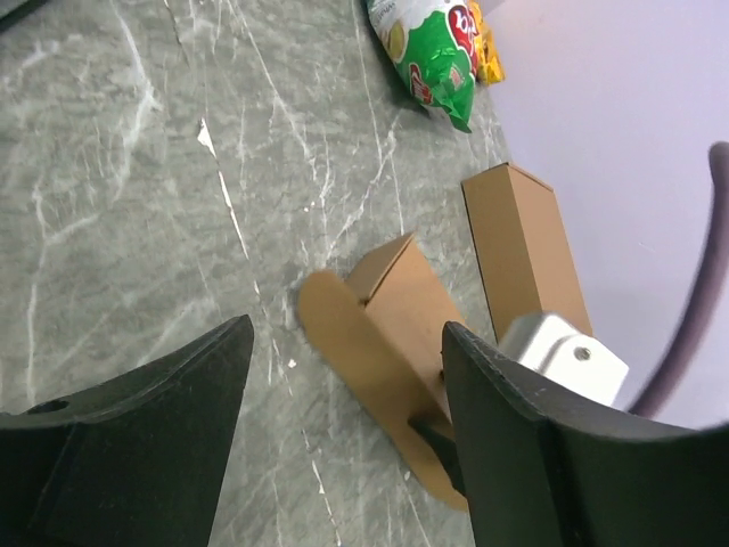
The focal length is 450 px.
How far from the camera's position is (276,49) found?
373 millimetres

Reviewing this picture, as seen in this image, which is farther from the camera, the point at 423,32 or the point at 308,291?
the point at 423,32

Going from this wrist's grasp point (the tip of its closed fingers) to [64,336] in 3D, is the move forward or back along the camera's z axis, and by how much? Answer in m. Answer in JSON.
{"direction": "forward", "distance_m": 0.057}

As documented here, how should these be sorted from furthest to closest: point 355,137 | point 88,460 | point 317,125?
point 355,137 > point 317,125 > point 88,460

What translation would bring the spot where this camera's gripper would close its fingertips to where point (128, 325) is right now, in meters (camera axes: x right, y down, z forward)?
(-0.116, 0.008, 0.080)

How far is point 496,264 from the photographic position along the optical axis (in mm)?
540

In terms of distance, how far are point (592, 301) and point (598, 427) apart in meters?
0.79

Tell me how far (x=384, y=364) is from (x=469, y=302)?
22.8cm

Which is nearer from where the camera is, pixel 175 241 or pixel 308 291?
pixel 175 241

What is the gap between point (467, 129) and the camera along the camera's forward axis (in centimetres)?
56.3

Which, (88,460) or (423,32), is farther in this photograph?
(423,32)

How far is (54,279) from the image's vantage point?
20.9cm

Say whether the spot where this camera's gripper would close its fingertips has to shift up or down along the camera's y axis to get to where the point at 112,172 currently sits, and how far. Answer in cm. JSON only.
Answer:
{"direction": "up", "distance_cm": 7.5}

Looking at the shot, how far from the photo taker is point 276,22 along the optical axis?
0.38 metres

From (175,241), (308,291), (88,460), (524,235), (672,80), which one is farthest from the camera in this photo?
(672,80)

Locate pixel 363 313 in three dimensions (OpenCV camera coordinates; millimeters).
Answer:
(1, 25, 296)

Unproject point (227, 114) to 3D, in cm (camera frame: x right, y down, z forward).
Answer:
(-9.6, -11.5, 31.5)

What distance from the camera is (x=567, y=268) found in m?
0.62

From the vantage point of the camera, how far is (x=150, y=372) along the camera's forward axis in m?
0.10

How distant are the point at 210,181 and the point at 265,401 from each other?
0.479 feet

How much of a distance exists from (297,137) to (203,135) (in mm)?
90

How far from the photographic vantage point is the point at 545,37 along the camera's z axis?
73.5 centimetres

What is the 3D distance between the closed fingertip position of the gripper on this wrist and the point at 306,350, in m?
0.17

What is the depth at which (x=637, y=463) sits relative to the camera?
4.6 centimetres

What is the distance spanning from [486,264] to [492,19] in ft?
1.65

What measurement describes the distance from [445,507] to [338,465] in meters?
0.14

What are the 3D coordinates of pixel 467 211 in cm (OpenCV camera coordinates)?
(13.4, -8.3, 57.0)
